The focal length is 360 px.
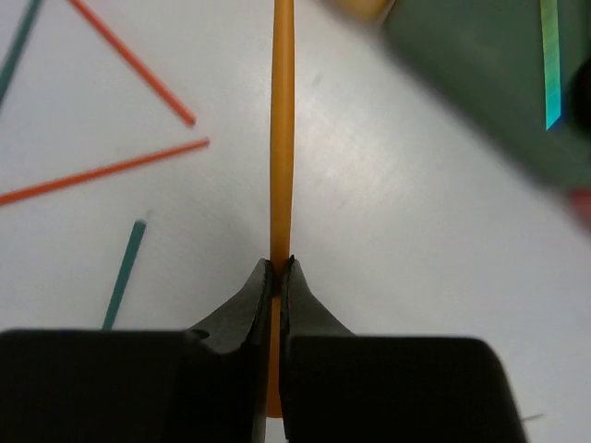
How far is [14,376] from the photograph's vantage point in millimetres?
31

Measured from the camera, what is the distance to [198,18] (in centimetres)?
23.6

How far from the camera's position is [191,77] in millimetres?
242

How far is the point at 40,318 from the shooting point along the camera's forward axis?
0.865 ft

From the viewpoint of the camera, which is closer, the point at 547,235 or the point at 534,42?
the point at 534,42

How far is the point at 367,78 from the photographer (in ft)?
0.802

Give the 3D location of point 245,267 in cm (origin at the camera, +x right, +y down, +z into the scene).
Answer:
(-3.7, 2.9, 26.3)

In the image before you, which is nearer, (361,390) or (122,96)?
(361,390)

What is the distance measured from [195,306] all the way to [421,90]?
0.222 m

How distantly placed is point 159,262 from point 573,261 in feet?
1.005

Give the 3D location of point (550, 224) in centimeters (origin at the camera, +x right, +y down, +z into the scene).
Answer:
(18.7, -0.2, 26.2)

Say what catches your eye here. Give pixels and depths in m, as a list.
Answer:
- orange spoon [282, 129]: 0.123 m

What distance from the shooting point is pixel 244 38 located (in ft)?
0.783

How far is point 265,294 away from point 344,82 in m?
0.188

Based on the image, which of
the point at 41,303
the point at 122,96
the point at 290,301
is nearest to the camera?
the point at 290,301

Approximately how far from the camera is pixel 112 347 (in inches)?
1.29

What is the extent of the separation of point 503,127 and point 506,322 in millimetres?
145

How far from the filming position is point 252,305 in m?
0.094
